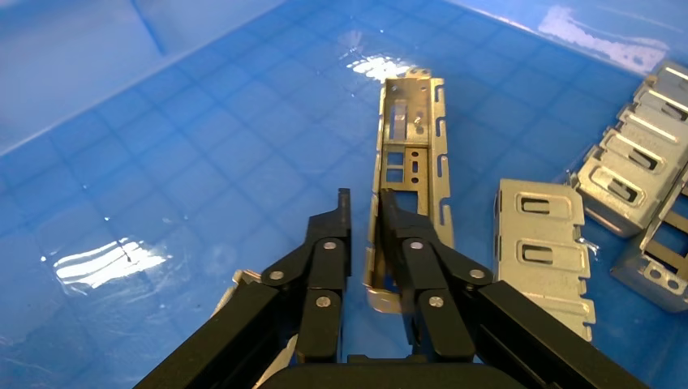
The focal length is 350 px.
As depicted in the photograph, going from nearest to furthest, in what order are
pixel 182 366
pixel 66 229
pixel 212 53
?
1. pixel 182 366
2. pixel 66 229
3. pixel 212 53

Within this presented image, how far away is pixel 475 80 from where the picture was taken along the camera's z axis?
0.225 metres

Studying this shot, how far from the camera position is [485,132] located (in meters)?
0.202

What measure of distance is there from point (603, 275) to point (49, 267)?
0.264 metres

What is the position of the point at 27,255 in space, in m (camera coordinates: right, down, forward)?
(-0.162, 0.029, 0.178)

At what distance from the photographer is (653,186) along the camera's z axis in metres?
0.161

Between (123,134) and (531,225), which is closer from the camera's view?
(531,225)

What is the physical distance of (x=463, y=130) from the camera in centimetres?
20.4

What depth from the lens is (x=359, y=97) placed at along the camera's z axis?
0.223 meters

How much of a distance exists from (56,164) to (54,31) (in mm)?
76

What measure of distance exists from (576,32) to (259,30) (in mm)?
222

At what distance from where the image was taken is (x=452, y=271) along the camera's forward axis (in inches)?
4.31

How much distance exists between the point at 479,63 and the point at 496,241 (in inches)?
5.34

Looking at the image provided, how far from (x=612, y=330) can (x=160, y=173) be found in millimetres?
234

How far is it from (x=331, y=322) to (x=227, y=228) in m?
0.109

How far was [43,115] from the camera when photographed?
21.8 cm

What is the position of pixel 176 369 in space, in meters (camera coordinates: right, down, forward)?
(-0.036, 0.037, 0.076)

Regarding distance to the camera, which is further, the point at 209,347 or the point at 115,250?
the point at 115,250

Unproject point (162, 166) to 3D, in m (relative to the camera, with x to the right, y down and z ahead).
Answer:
(-0.106, -0.019, 0.204)

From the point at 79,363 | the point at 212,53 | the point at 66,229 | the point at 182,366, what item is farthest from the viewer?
the point at 212,53

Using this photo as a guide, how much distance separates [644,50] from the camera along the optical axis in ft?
0.688

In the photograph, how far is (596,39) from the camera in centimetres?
22.3

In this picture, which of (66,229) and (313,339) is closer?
(313,339)
